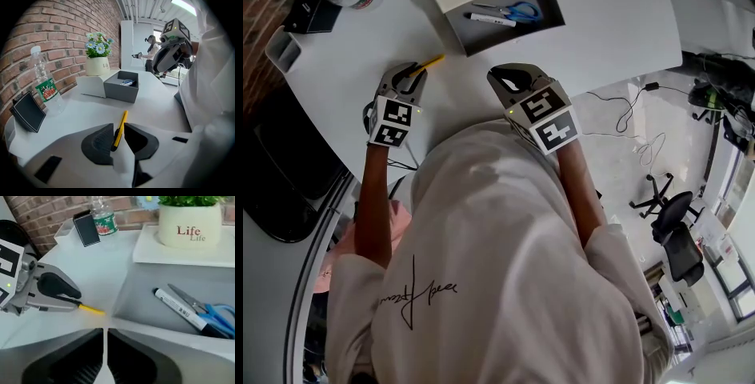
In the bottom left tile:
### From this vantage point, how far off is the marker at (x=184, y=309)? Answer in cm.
20.0cm

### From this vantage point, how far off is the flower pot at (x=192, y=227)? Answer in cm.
18.5cm

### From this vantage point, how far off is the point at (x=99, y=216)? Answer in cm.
31.7cm

